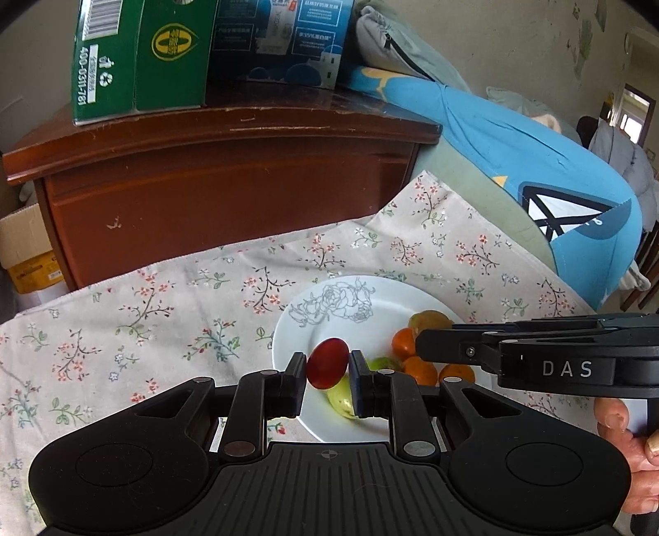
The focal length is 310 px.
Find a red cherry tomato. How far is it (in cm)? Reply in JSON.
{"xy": [328, 360], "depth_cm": 14.7}
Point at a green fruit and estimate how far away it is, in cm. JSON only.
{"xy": [340, 397], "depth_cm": 20.7}
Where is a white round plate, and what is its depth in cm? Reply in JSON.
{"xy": [360, 309], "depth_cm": 30.6}
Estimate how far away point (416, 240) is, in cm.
41.4
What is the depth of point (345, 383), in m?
0.212
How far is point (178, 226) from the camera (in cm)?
27.4
